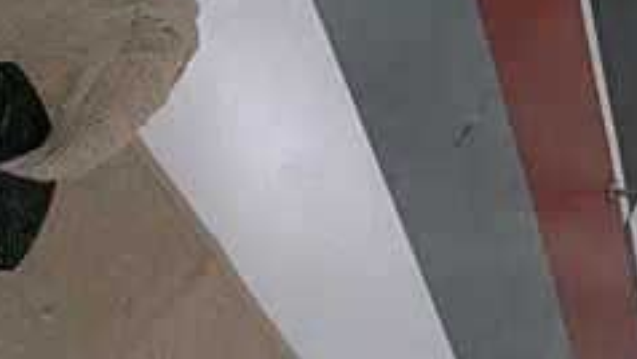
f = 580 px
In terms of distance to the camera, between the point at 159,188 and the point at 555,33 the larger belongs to the point at 555,33.
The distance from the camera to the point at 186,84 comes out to 0.410 m.
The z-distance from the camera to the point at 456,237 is 2.217 m.
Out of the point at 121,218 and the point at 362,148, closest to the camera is the point at 121,218.
